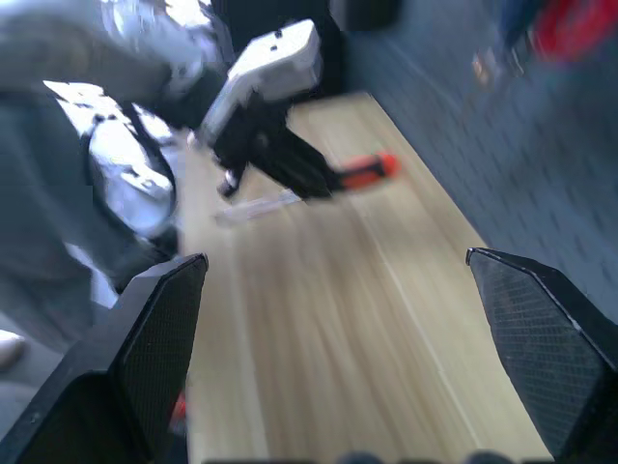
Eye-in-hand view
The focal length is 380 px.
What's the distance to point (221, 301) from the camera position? 32.7 cm
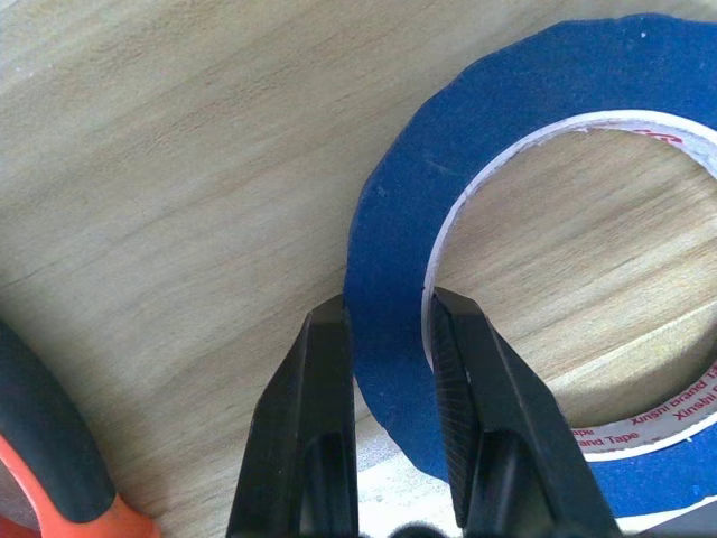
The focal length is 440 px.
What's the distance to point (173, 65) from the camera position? 9.7 cm
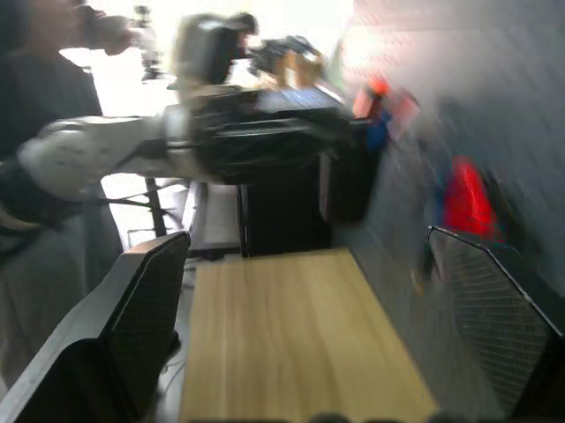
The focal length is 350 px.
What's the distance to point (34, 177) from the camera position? 26.8 cm
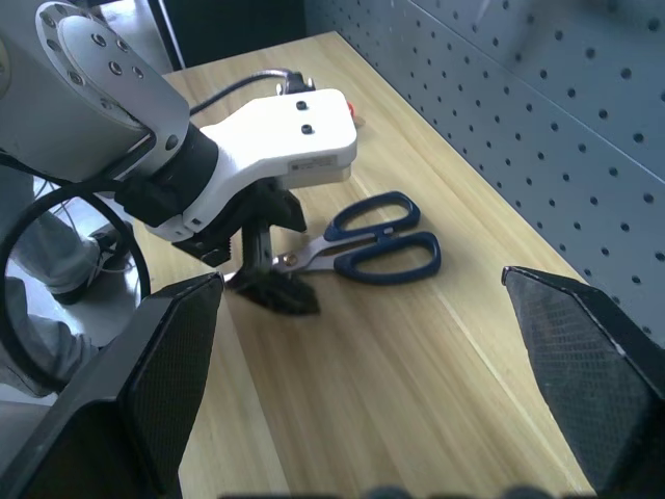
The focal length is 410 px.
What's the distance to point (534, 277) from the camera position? 9.3 cm
